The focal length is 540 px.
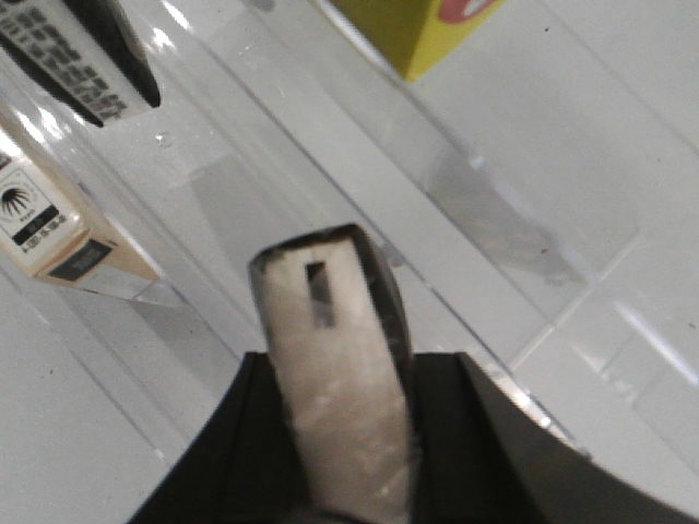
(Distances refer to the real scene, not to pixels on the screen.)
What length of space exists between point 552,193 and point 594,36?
90 millimetres

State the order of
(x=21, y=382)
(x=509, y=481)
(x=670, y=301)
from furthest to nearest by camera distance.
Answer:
(x=670, y=301)
(x=21, y=382)
(x=509, y=481)

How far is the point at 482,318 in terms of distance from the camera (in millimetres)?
254

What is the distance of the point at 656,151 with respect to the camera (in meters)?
0.276

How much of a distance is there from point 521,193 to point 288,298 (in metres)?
0.199

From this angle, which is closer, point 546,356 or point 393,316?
point 393,316

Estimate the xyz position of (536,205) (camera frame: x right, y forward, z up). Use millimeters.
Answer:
(94, 265, 21)

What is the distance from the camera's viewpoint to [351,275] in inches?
3.72

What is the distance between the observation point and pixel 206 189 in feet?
0.824

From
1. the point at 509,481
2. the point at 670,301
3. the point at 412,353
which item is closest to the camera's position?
the point at 509,481

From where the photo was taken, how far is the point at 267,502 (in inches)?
3.12

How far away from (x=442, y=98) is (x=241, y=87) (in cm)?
9.9

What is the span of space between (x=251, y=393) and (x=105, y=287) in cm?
12.3

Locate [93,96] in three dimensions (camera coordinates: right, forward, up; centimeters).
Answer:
(-7.3, 15.6, 4.4)

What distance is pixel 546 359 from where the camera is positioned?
253 millimetres

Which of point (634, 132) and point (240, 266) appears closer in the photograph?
point (240, 266)

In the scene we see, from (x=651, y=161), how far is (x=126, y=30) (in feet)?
0.817

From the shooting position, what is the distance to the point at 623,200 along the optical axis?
270 millimetres

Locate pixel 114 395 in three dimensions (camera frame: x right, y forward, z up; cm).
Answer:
(-10.1, 23.5, -6.3)

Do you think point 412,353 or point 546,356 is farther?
point 546,356

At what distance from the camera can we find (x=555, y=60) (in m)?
0.279

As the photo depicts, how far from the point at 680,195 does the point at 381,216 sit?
0.500 ft

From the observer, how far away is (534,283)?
0.259 meters
